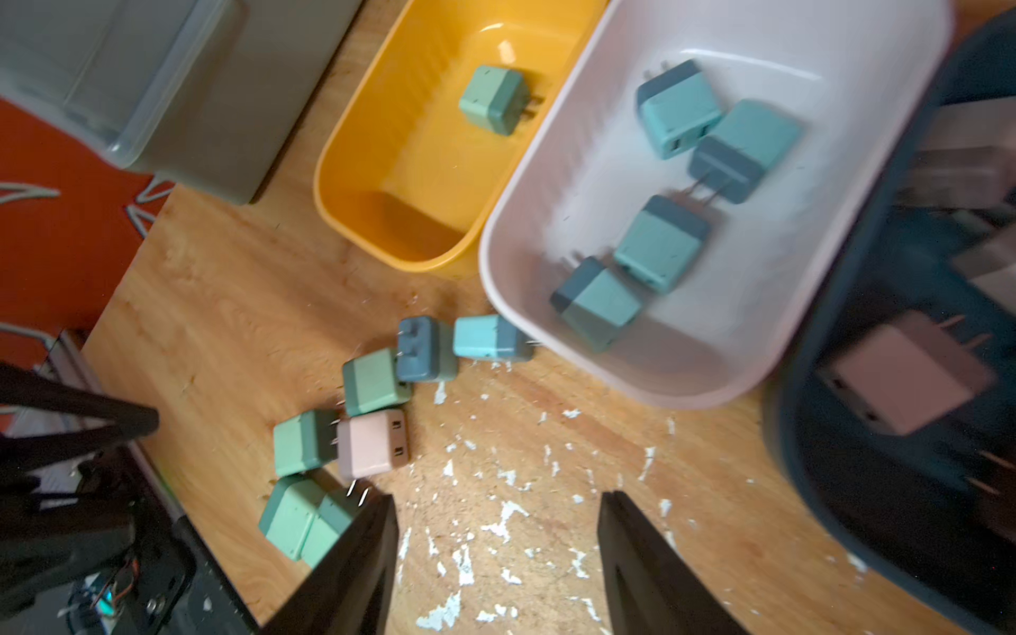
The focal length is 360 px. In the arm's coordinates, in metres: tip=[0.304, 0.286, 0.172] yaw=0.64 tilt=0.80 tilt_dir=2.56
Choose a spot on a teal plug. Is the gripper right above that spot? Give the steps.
Teal plug: at (495, 100)
Spot straight below the gripper: (576, 456)
Offset right in the picture: about -0.047 m
Offset up in the picture: about 0.250 m
Picture right, in the arm's axes = (cos(yaw), sin(yaw)) = (cos(0.64), sin(0.64)) = (0.802, 0.597)
Picture up, in the arm's axes = (-sin(yaw), cos(yaw)) = (-0.597, 0.802)
Move = offset right * picture right + offset up * picture up = -0.047 * (0.802, 0.597) + 0.250 * (-0.597, 0.802) = (-0.187, 0.172) m
Target = tip + move = (0.304, 0.286) + (-0.187, 0.172) = (0.117, 0.458) m
Distance to move = sqrt((-0.187)^2 + 0.172^2) = 0.254 m
Lined up (within 0.02 m)? 0.254 >= 0.02, so no
